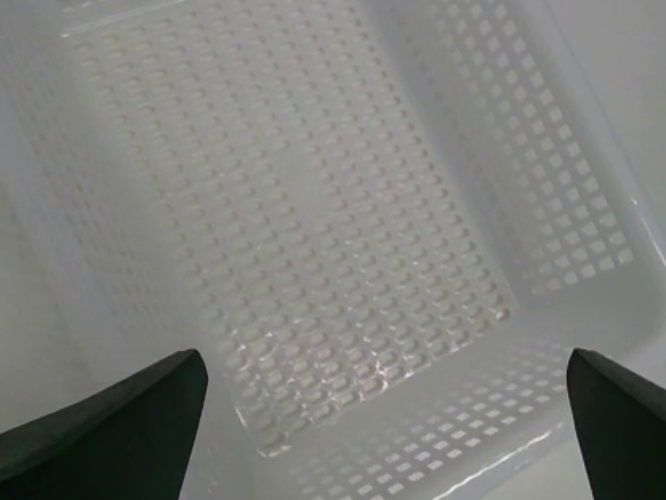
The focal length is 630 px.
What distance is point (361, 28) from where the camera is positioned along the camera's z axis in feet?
1.339

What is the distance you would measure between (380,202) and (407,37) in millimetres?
104

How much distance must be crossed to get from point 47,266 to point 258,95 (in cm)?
18.3

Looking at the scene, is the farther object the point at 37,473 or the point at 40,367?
the point at 40,367

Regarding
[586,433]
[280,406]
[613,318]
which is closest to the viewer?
[586,433]

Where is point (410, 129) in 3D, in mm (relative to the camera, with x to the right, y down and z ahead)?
(50, -76, 401)

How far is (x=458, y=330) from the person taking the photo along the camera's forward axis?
1.233 ft

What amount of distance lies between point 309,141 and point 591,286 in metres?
0.185

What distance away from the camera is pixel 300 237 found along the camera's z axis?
1.229 ft

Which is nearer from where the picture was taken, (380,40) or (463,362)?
(463,362)

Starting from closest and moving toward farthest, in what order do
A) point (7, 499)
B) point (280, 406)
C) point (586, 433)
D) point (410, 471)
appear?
point (7, 499) < point (586, 433) < point (410, 471) < point (280, 406)

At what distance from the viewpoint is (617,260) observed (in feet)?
1.047

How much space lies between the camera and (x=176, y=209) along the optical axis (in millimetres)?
365

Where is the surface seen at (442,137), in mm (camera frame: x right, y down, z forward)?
(69, -71, 395)

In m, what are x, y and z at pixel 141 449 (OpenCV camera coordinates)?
(-0.034, 0.036, 0.115)

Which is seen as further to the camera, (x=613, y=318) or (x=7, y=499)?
(x=613, y=318)

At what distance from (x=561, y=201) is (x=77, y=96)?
0.275 m

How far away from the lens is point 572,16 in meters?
0.452

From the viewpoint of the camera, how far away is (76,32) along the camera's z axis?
375 millimetres

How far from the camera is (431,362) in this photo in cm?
36.6

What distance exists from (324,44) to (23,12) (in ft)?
0.540

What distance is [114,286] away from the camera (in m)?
0.274

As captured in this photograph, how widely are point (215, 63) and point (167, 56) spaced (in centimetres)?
2.7
